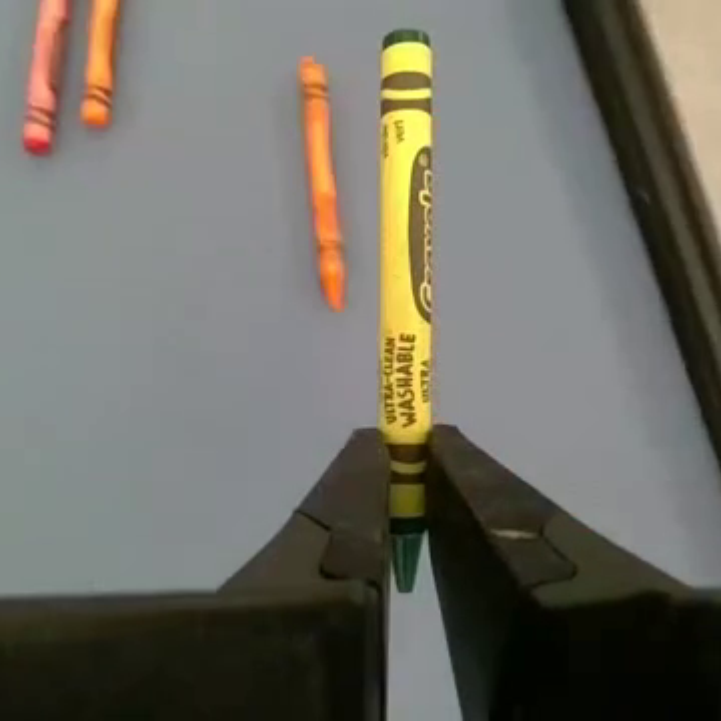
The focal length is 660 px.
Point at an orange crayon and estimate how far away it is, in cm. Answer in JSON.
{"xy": [311, 71], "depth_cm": 24.6}
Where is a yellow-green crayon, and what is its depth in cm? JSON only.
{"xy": [405, 49], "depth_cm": 10.2}
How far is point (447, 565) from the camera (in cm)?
8.7
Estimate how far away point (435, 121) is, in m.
0.259
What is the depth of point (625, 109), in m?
0.262
